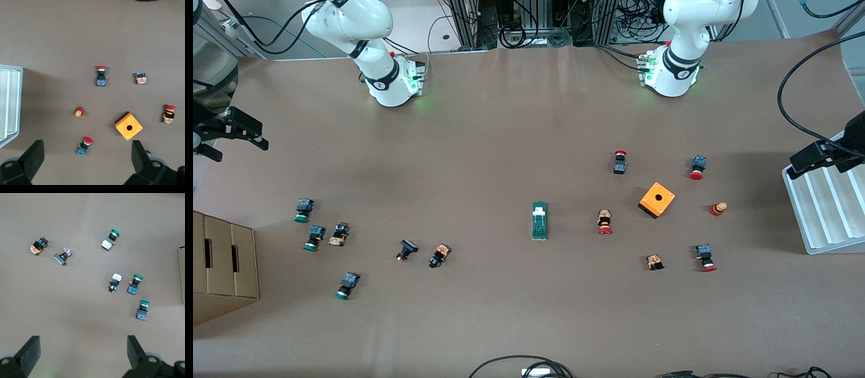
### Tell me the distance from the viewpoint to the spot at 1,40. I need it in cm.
Around 61.4 cm.

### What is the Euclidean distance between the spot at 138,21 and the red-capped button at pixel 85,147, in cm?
About 55.5 cm apart.

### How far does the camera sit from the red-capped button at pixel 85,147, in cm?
62.3 cm or so.

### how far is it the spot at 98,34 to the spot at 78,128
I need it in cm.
My estimate is 39.5 cm.

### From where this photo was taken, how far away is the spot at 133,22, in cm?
Around 58.5 cm.

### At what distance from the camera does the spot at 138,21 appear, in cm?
Maybe 58.3 cm.

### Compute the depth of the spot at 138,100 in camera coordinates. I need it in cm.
The depth is 61.4 cm.

